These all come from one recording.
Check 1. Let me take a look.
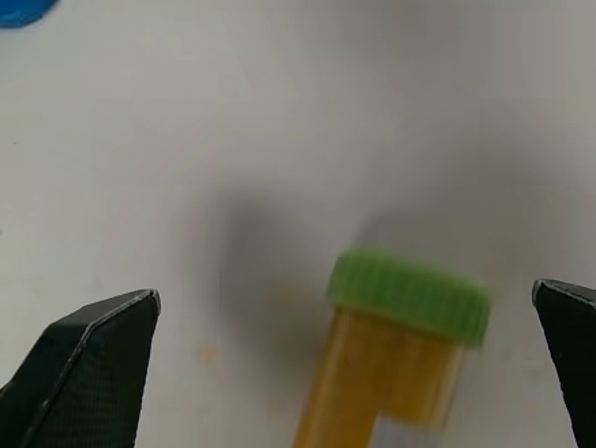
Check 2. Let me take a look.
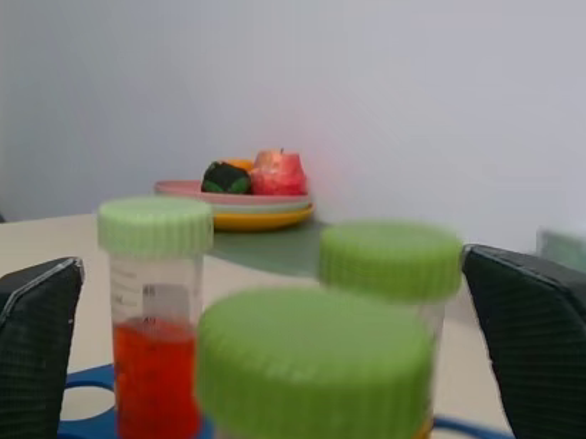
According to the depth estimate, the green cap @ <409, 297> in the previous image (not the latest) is 107 mm from the camera.
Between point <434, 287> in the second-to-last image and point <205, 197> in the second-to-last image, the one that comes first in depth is point <434, 287> in the second-to-last image.
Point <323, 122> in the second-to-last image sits 135 mm from the camera.
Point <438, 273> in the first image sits 112 mm from the camera.
